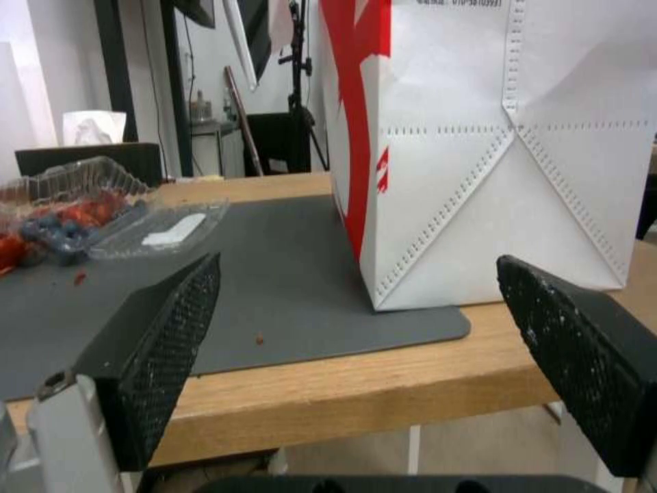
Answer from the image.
How far is the mat at pixel (274, 273) from me, looking through this camera?

310 millimeters

Between point (241, 164) and the bag at pixel (493, 172), how far is it?

2405 millimeters

What's the camera's distance to the bag at pixel (493, 172)?

218 millimeters

farther from camera: point (631, 212) or point (113, 277)?

Point (113, 277)

Say the depth of point (337, 90).

289 millimeters

Find the distance between point (337, 90) and the mat at pixel (274, 273).

136 millimeters

If you measured from the camera, would point (348, 145) or point (241, 164) be closer?

Point (348, 145)

How far is point (131, 231) from me, looking through this camera?

427 millimeters

